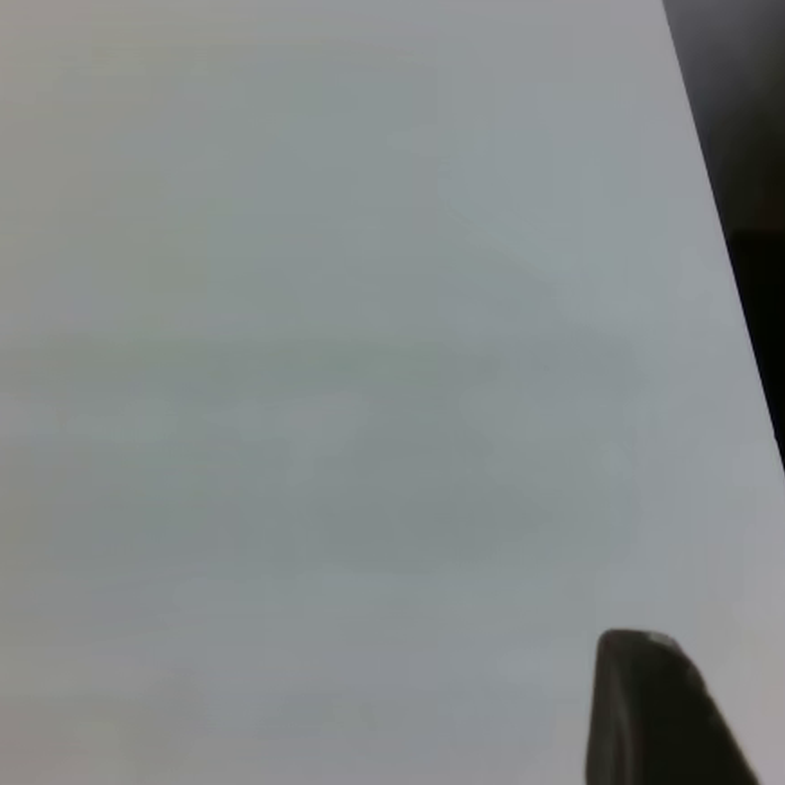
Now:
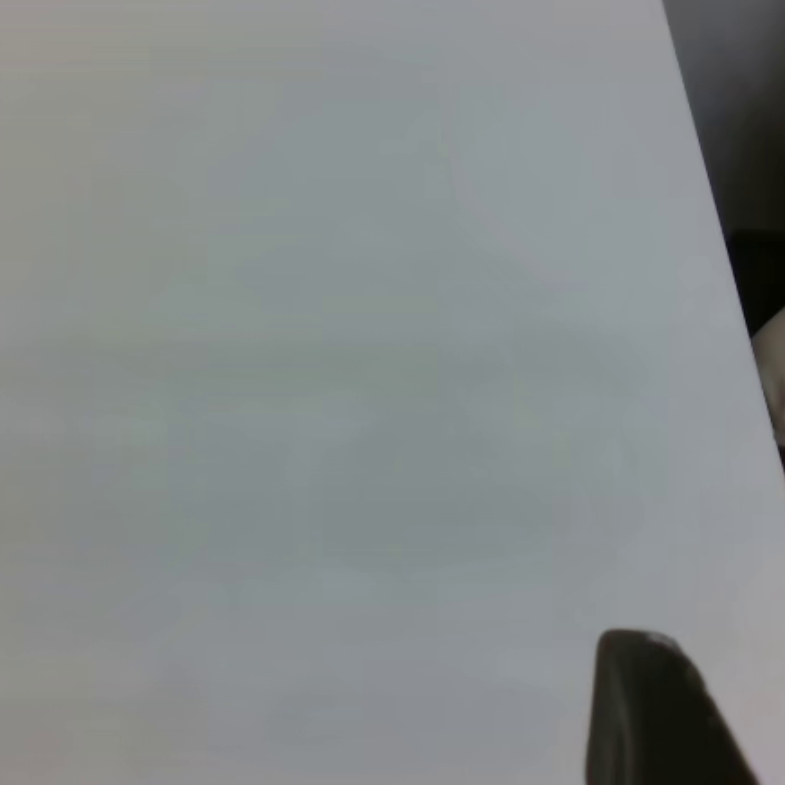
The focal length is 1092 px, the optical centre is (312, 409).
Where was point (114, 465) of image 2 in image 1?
[116, 466]
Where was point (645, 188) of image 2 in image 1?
[645, 188]
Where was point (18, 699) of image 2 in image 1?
[21, 700]
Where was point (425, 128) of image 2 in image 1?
[426, 128]
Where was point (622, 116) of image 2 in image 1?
[622, 116]
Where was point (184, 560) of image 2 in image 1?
[186, 561]
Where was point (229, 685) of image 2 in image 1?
[232, 685]
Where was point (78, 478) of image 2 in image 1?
[80, 478]
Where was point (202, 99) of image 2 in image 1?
[203, 99]
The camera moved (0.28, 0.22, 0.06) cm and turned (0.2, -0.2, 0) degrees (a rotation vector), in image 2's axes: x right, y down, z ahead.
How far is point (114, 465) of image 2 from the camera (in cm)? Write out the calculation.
In image 1: (116, 466)
Lens distortion: small
With the camera's turn undone = (116, 466) rotated by (-0.2, 0.2, 0) degrees = (120, 470)
Disparity in x = 120 - 114 = 6 px, too small to triangulate
Depth ≈ 50.9 cm
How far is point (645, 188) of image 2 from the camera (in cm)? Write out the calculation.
In image 1: (645, 188)
Lens distortion: small
With the camera's turn undone = (645, 188) rotated by (-0.2, 0.2, 0) degrees = (649, 192)
Disparity in x = 649 - 645 = 4 px, too small to triangulate
Depth ≈ 58.6 cm
